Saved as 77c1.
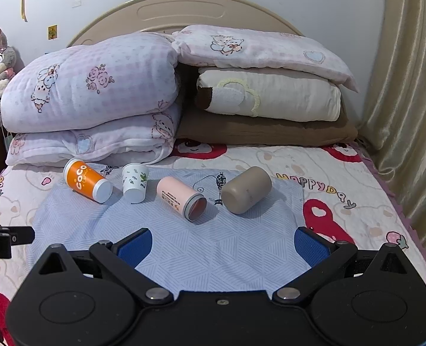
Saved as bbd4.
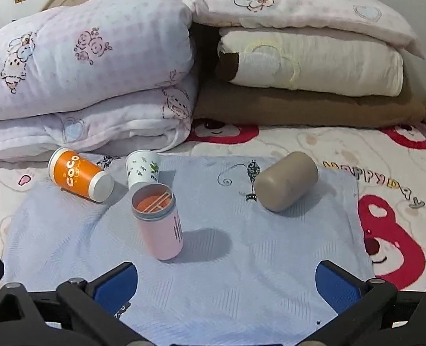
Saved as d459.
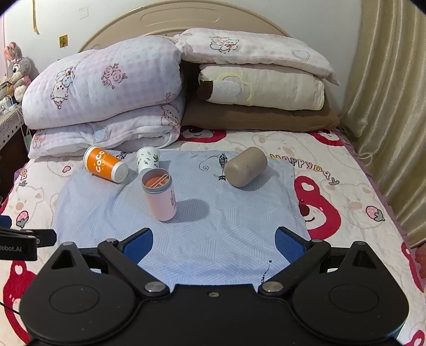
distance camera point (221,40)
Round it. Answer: 59 cm
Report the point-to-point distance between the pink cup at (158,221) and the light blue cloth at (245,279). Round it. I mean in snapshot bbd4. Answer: 15 cm
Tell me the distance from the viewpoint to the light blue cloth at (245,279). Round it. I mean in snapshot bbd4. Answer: 41 cm
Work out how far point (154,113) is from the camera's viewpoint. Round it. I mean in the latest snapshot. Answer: 60 cm
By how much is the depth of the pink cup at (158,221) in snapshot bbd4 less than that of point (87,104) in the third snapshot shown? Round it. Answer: 12 cm
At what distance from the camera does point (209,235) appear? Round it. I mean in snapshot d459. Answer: 42 cm
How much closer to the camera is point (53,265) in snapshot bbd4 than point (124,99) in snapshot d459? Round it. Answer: 9 cm
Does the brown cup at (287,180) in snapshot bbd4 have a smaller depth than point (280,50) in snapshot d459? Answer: Yes
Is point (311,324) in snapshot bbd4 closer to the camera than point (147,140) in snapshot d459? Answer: Yes
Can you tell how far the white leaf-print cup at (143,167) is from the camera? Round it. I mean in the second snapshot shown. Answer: 53 cm
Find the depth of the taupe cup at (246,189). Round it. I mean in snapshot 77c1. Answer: 46 cm
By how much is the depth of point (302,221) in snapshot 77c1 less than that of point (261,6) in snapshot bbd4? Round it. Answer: 8 cm
